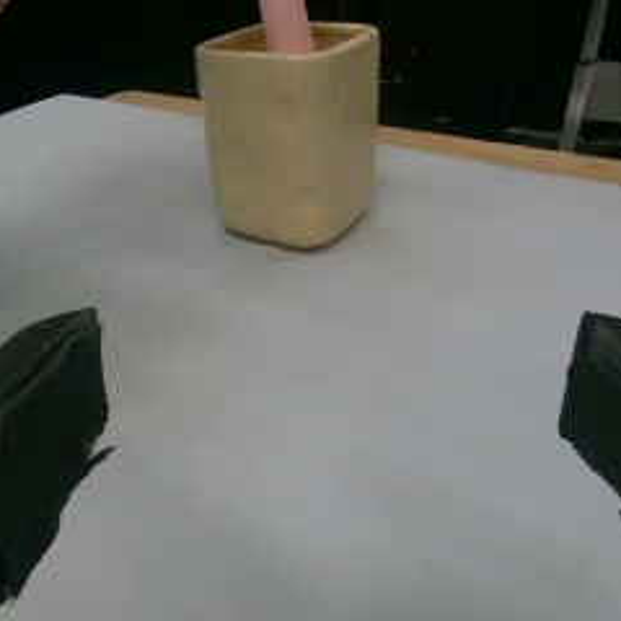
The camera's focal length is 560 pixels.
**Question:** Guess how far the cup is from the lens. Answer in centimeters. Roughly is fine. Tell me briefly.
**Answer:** The camera is 28 centimeters from the cup.

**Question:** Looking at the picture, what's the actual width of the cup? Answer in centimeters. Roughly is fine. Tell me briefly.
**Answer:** Close to 10 centimeters.

